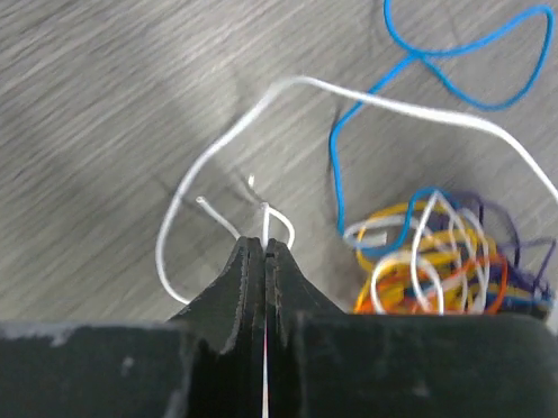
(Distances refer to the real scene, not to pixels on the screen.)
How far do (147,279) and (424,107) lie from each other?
0.130 meters

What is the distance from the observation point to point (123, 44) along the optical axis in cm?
13.4

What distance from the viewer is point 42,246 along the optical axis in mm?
140

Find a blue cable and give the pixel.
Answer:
(452,70)

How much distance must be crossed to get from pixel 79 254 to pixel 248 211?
60mm

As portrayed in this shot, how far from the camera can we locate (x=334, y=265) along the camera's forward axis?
187mm

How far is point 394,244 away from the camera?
0.195 meters

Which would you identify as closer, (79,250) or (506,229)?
(79,250)

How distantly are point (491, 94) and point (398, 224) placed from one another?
72mm

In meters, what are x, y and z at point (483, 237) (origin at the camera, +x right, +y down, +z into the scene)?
(0.093, 0.013, 0.203)

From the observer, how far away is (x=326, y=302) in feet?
0.298

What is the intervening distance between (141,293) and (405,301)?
0.350 ft

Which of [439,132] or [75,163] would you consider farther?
[439,132]

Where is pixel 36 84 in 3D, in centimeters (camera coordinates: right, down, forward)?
(-7.2, -3.7, 12.8)

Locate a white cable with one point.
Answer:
(363,98)

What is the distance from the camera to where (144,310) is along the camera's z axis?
159 mm

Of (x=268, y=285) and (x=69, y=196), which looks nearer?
(x=268, y=285)

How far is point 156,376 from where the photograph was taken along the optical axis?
0.105ft

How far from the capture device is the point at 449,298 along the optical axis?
0.193 metres
